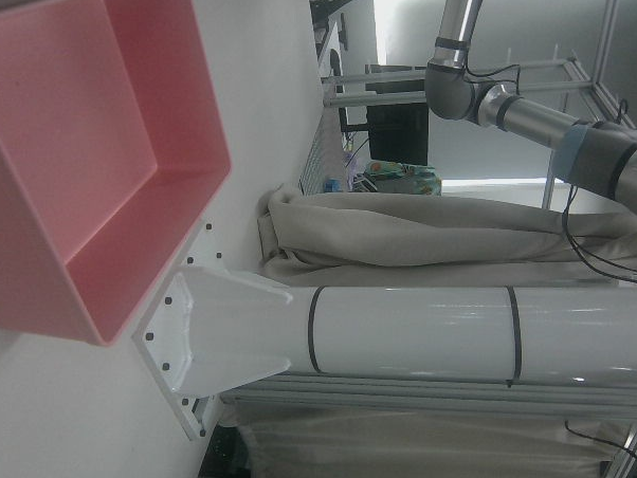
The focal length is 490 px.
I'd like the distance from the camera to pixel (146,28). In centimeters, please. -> 54.1 centimetres
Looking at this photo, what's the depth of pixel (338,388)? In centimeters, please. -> 81.3 centimetres
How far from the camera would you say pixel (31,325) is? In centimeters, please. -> 38.6 centimetres
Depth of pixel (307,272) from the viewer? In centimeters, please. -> 105.5 centimetres
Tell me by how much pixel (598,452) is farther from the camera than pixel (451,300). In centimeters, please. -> 66.9 centimetres
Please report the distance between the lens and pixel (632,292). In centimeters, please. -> 61.3 centimetres
